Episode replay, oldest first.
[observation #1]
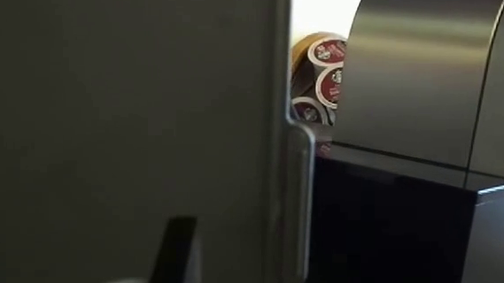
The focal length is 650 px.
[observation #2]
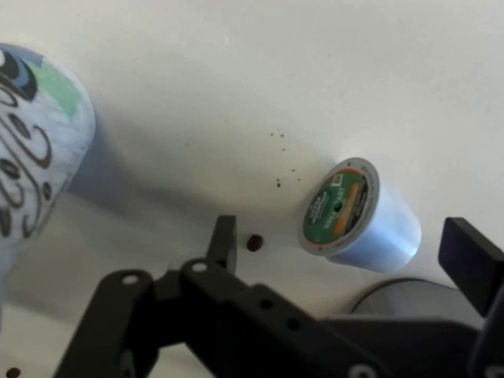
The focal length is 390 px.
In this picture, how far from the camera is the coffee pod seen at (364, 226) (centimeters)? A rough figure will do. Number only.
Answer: 15
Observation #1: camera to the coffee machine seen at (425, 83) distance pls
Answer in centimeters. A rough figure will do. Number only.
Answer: 38
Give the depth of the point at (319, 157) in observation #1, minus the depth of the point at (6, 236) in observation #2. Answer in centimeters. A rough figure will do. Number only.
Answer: 24
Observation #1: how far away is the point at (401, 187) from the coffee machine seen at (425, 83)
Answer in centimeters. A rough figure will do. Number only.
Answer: 10
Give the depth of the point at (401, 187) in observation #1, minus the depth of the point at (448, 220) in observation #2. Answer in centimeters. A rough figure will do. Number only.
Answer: 15
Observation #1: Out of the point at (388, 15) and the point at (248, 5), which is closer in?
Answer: point at (248, 5)
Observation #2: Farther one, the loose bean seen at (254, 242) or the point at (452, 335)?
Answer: loose bean seen at (254, 242)
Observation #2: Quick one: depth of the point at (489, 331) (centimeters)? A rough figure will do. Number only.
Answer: 8
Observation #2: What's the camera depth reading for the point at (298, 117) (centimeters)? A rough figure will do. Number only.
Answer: 19
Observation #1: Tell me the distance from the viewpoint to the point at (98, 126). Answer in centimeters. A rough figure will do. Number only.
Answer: 18
